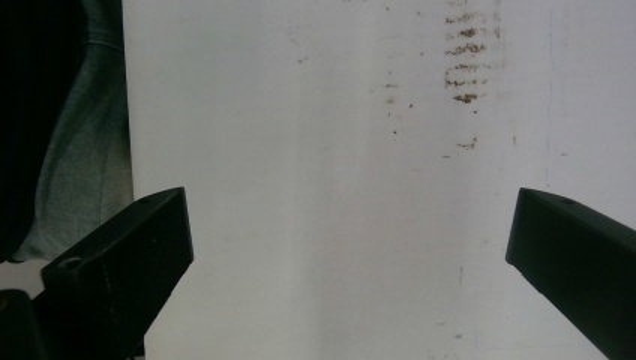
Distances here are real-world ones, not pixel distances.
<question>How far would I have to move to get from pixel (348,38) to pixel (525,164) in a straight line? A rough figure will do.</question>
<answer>about 0.16 m</answer>
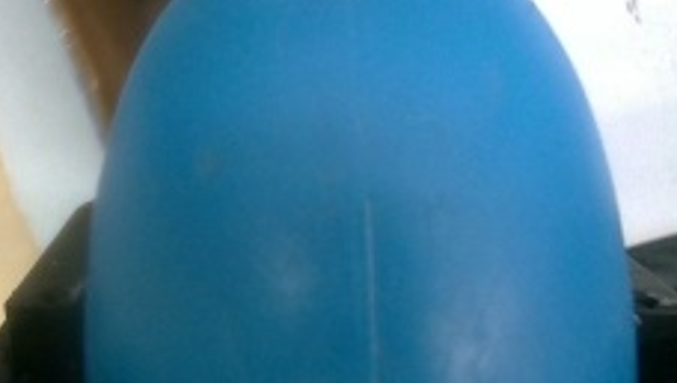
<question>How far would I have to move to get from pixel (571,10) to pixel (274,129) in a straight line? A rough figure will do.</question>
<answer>about 0.40 m</answer>
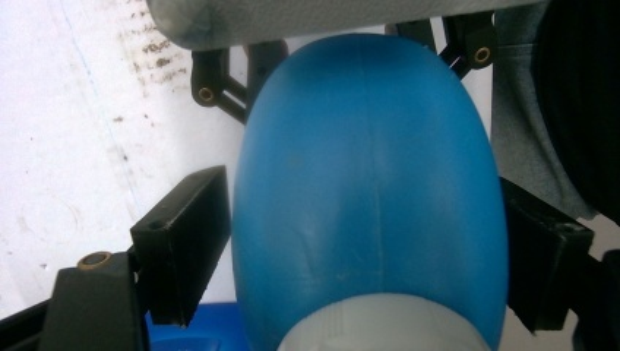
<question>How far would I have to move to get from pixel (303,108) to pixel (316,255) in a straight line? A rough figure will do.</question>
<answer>about 0.03 m</answer>
